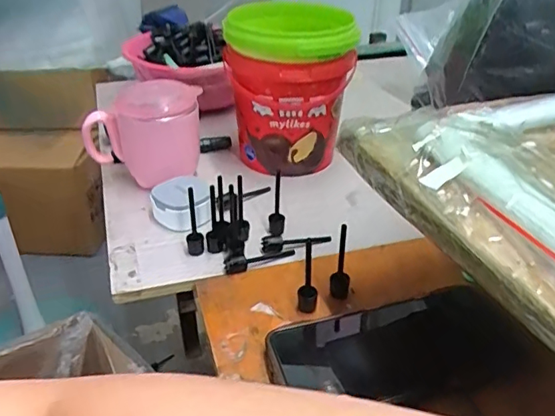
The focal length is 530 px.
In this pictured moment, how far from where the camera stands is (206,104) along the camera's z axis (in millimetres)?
653

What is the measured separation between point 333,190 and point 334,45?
0.141m

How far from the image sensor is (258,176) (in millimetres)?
563

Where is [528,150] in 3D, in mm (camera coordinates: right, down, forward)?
(143, -33, 303)

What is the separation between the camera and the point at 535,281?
0.727 ft

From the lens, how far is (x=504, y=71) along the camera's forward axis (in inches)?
16.90

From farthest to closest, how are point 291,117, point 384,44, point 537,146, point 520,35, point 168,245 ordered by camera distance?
point 384,44
point 291,117
point 168,245
point 520,35
point 537,146

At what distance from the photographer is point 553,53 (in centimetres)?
40.9

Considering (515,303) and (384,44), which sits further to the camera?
(384,44)

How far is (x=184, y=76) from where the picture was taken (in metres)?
0.619

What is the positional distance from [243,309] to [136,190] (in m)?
0.205

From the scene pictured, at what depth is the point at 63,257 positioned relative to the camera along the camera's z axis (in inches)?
62.33

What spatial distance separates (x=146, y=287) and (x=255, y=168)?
204mm

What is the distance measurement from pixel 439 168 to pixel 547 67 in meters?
0.198

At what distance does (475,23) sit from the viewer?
1.428 feet

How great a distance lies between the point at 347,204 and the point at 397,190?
23.3 cm

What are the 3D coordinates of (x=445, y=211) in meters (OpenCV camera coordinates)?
(0.085, 0.002, 0.270)

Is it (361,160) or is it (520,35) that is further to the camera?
(520,35)

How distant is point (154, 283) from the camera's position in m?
0.420

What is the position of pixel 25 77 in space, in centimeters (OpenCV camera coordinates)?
(-47.7, -24.8, 100.9)

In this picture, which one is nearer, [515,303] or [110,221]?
[515,303]

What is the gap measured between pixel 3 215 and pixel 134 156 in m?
0.693

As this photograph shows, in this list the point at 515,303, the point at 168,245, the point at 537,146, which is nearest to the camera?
the point at 515,303
